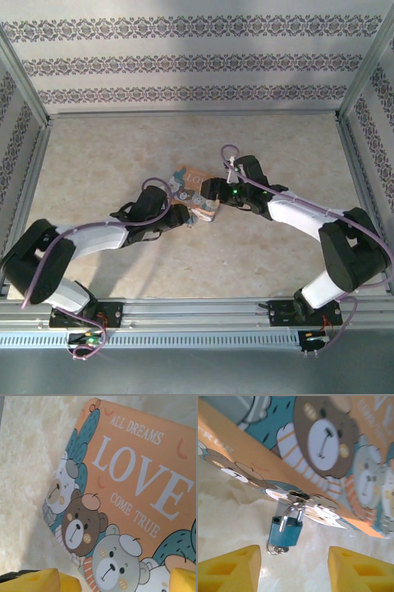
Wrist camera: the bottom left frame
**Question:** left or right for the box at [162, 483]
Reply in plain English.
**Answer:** With the gripper as reference, the box at [162, 483] sits to the right.

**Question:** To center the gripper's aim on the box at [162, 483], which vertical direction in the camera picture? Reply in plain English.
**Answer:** From the wrist cam's viewpoint, getting the tool on the box at [162, 483] means going up.

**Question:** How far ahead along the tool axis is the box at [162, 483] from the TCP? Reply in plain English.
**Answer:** The along-axis distance from the fingertips to the box at [162, 483] works out to 0.040 m.

